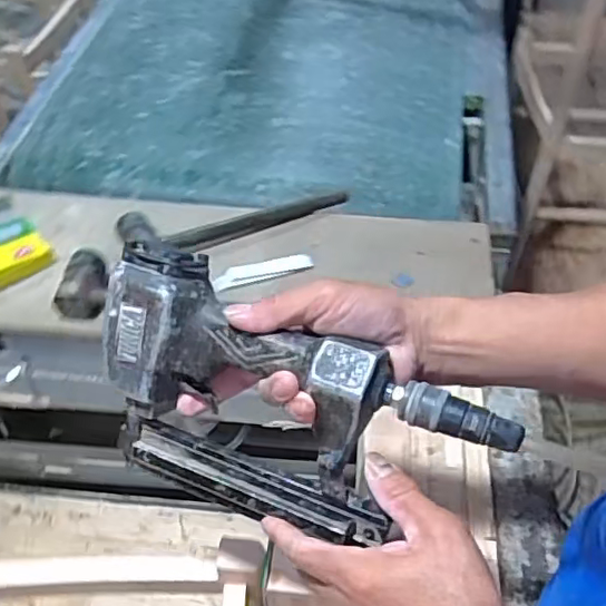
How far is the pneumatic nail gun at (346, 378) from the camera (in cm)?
46.4
